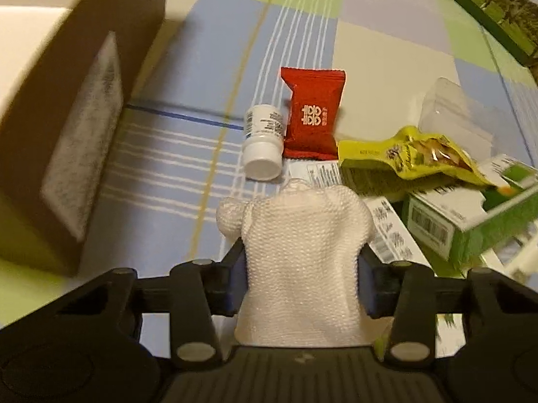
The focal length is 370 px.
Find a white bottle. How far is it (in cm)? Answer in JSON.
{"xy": [264, 142], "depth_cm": 23.0}
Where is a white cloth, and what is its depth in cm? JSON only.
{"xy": [307, 240], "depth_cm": 13.8}
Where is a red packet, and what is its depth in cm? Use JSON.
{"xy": [312, 114], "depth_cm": 25.1}
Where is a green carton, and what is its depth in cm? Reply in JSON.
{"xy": [474, 215], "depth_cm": 20.2}
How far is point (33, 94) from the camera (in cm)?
10.3
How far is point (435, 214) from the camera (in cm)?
21.0
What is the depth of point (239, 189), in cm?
23.1
